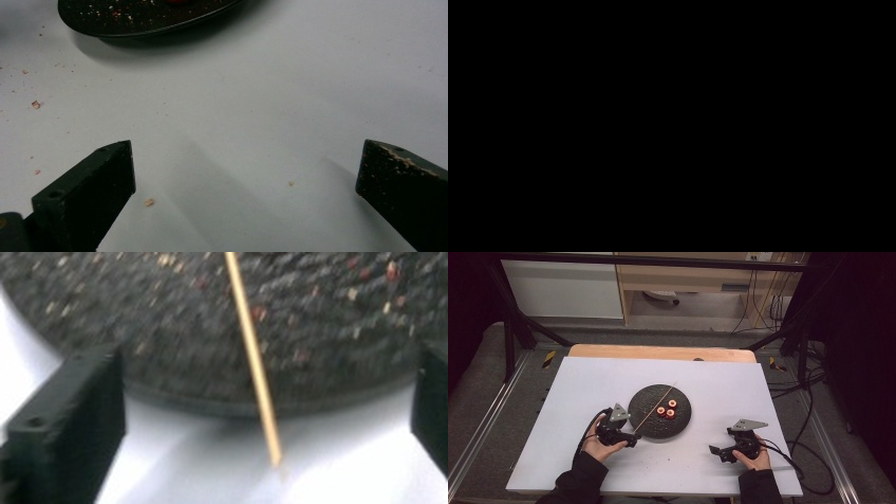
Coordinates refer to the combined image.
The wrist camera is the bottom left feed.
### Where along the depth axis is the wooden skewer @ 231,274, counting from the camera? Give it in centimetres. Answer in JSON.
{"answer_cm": 16.2}

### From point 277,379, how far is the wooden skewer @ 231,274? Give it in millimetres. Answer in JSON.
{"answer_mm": 49}

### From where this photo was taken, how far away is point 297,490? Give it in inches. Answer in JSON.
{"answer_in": 5.6}

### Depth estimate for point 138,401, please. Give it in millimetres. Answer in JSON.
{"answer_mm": 153}

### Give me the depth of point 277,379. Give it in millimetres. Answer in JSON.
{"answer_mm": 136}

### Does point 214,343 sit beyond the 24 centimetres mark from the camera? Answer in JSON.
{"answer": false}

